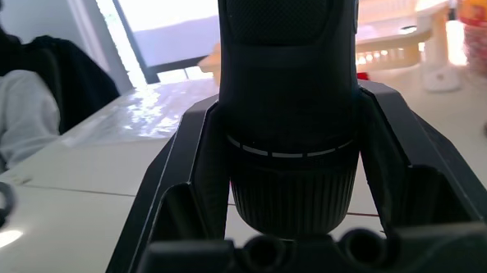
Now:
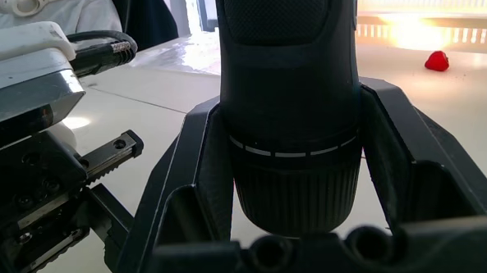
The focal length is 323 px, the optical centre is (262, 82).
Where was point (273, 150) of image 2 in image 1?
on the gripper
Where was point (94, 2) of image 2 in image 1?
[19, 81]
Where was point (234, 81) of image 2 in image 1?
on the gripper
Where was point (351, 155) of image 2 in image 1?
on the gripper
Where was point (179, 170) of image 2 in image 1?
on the gripper
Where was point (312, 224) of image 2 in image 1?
on the gripper
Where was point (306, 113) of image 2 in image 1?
moved
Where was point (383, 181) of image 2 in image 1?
on the gripper
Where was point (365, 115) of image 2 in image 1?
on the gripper
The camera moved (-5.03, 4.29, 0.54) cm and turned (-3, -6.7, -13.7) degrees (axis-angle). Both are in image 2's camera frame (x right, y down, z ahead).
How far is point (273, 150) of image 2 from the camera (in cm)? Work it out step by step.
Same point in image 1: it moves with the camera, so can't triangulate
Estimated depth ≈ 7.8 cm
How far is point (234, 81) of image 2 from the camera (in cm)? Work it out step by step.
Same point in image 1: it moves with the camera, so can't triangulate
Estimated depth ≈ 7.7 cm
